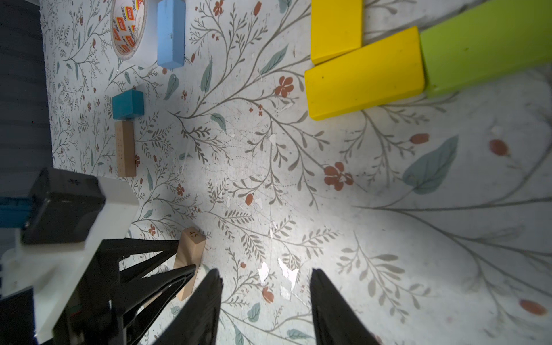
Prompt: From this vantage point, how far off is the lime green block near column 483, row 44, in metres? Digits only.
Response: 0.087

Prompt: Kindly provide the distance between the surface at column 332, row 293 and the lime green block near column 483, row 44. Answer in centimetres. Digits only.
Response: 12.2

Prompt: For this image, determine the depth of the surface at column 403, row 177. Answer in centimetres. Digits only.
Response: 11.8

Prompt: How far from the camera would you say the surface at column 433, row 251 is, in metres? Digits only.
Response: 0.112

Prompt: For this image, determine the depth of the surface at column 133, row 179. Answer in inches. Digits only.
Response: 11.6

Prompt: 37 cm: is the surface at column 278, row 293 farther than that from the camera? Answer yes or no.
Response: No

